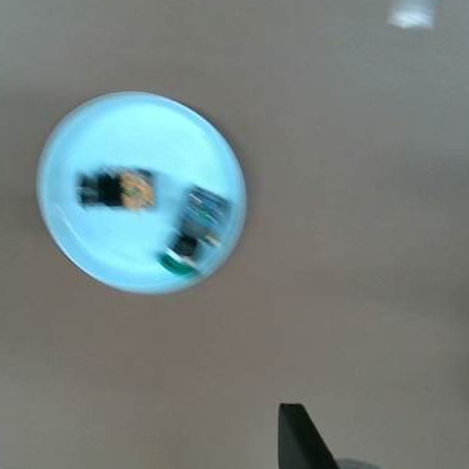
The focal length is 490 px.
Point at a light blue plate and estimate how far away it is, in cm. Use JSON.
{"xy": [146, 131], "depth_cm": 43.6}
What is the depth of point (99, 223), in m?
0.470
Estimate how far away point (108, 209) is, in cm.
46.3
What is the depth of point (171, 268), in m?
0.456
